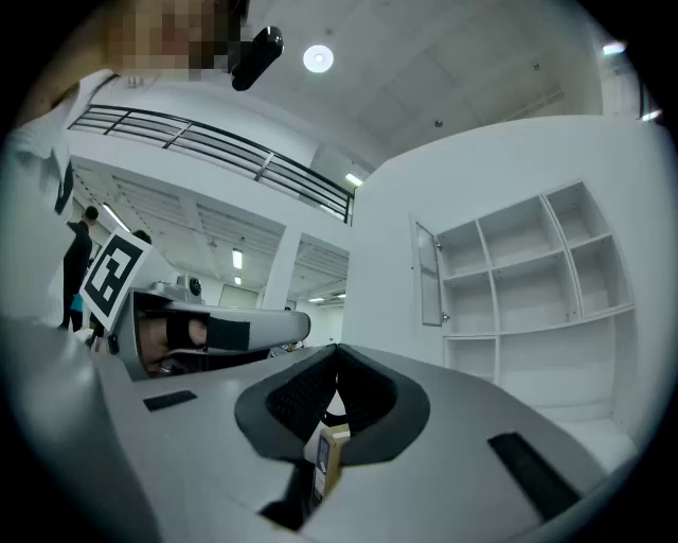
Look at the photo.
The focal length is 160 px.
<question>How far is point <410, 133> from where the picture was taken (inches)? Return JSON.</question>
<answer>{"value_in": 121.2}</answer>
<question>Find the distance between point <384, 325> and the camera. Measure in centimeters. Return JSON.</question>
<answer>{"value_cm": 142.7}</answer>
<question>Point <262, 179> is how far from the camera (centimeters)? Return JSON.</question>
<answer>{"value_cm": 212.2}</answer>
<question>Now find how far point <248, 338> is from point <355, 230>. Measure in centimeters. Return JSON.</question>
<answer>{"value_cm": 246.6}</answer>
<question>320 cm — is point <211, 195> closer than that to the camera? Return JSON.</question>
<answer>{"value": true}</answer>
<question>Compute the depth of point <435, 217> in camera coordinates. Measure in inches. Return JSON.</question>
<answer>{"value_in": 49.4}</answer>
